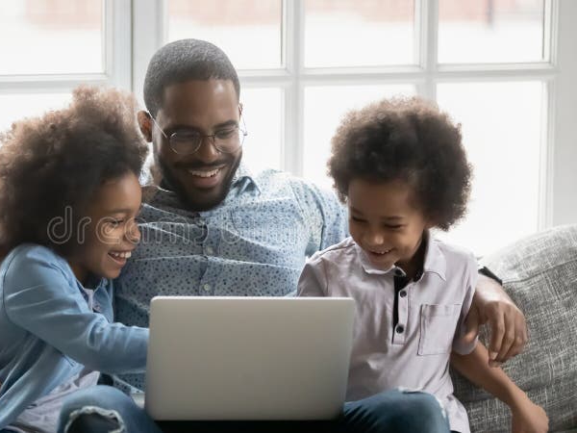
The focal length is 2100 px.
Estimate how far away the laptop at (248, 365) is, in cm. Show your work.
Edge pixels: (147, 357), (350, 360)
True size ≈ 26.0 cm
Size in the image = √((350 − 147)² + (360 − 357)²) = 203 px
Depth = focal length × true size ÷ size in the image = 2100 × 26.0 ÷ 203 = 269.0 cm
